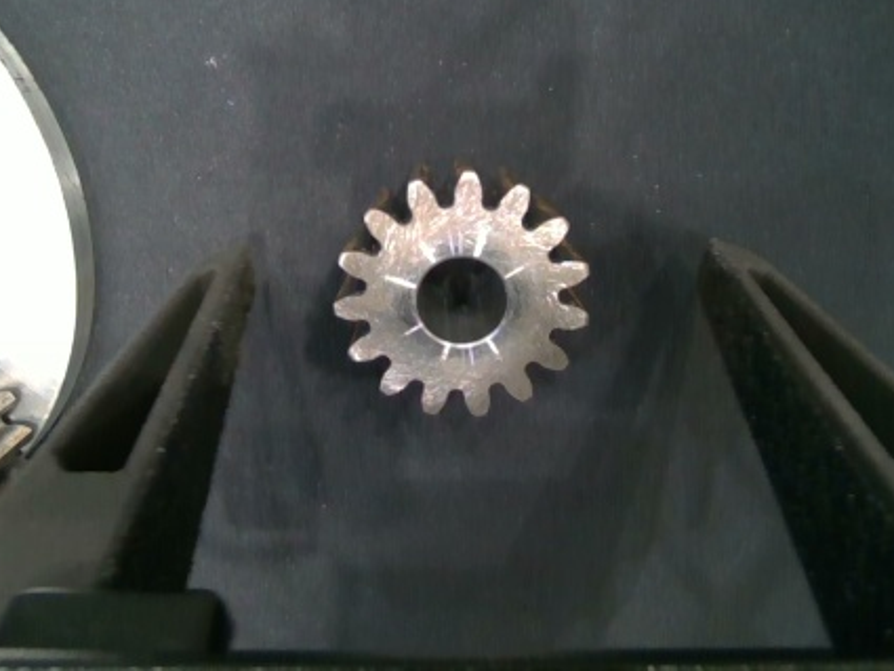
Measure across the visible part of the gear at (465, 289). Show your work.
Real size: about 3.7 cm
Edge pixels: (385, 357), (550, 219)
Size in pixels = sqrt((550 - 385)^2 + (357 - 219)^2) = 215 px
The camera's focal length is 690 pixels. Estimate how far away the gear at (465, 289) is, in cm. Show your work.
Distance = focal length * real size / size in pixels = 690 * 3.7 / 215 = 11.9 cm
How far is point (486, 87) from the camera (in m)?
0.12
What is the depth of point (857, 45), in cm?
12.1
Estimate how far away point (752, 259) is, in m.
0.12
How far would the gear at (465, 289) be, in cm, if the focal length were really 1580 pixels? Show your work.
Distance = focal length * real size / size in pixels = 1580 * 3.7 / 215 = 27.2 cm
